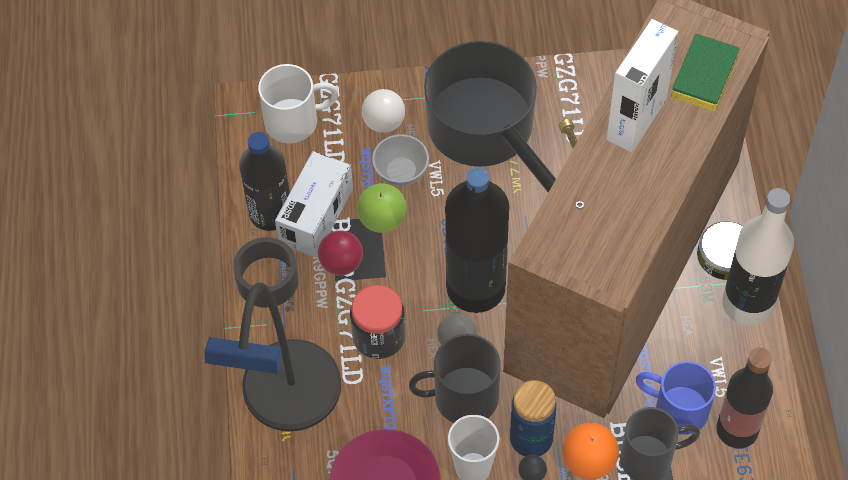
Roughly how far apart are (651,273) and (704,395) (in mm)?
286

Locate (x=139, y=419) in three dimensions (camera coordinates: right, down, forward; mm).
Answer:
(-506, 319, 3332)

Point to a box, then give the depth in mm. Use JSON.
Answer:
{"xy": [314, 203], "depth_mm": 2761}

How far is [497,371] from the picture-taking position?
2.581 meters

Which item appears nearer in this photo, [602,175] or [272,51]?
[602,175]

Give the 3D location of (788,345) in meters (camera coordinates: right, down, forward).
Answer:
(0.528, 0.153, 2.713)

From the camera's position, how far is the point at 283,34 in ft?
12.262

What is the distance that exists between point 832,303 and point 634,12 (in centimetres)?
80.9

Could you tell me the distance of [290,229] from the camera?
2.752 m

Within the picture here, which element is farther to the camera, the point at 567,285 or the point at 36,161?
the point at 36,161

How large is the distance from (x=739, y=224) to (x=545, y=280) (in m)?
0.490

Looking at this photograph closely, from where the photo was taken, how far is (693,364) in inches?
102.79

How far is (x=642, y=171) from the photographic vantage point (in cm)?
247.7

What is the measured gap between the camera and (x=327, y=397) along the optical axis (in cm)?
266.4

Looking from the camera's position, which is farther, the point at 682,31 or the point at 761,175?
the point at 761,175

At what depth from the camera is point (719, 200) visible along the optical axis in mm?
2834

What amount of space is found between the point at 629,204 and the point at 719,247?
0.349 meters

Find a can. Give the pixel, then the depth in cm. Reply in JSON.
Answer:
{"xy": [718, 248], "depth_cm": 275.3}

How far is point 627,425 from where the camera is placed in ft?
8.369
